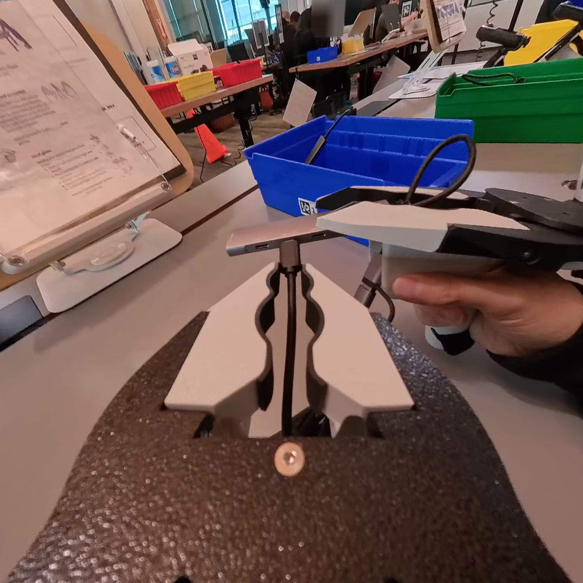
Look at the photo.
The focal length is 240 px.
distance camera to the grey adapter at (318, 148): 42.6 cm
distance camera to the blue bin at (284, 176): 38.5 cm
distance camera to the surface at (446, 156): 38.0 cm
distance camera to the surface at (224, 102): 178.7 cm
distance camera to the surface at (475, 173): 44.7 cm
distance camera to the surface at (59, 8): 30.3 cm
